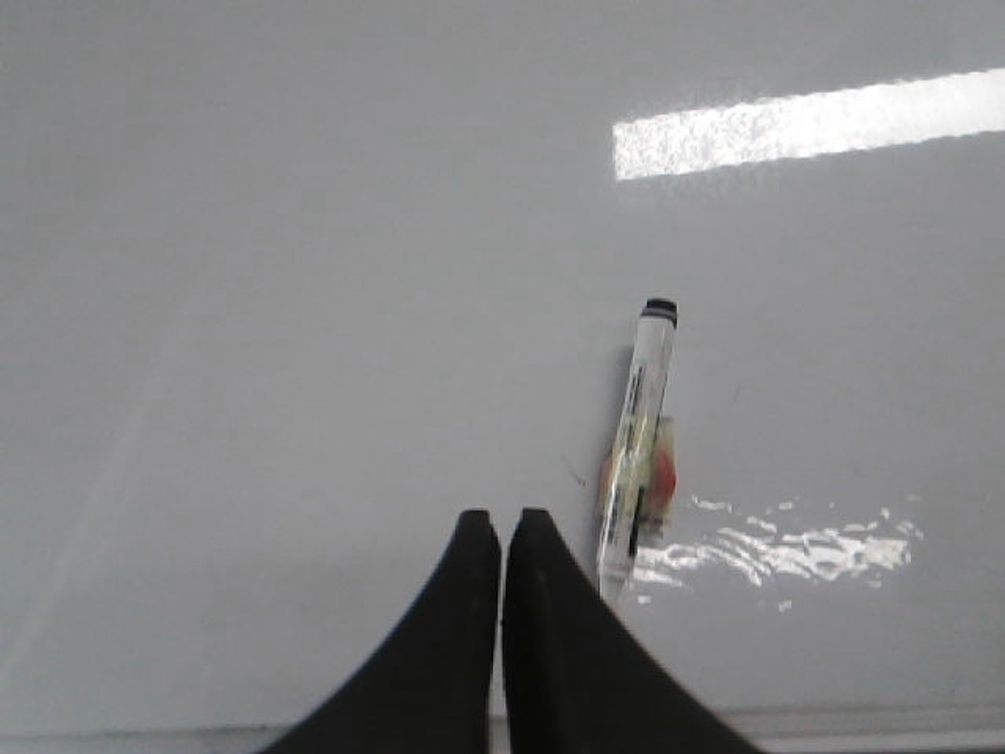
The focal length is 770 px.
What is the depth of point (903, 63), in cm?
37.8
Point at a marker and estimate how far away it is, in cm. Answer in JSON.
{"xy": [625, 490], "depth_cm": 31.1}
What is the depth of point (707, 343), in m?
0.344
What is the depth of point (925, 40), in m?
0.381
